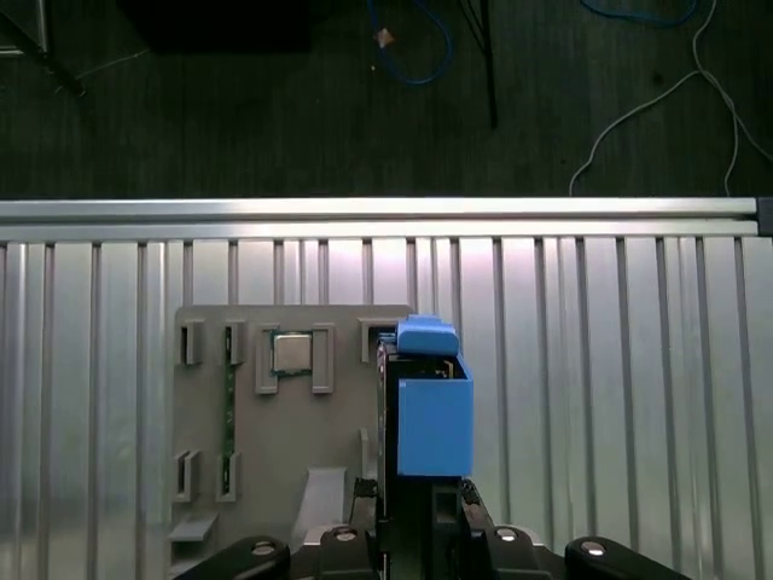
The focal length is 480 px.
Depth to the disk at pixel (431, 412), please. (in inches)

4.9 inches.

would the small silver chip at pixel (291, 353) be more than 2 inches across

No.

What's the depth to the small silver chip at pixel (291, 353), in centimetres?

40.3 centimetres.

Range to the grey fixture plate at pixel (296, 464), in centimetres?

40.8 centimetres.

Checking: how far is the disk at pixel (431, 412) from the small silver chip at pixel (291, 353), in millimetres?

294 millimetres.

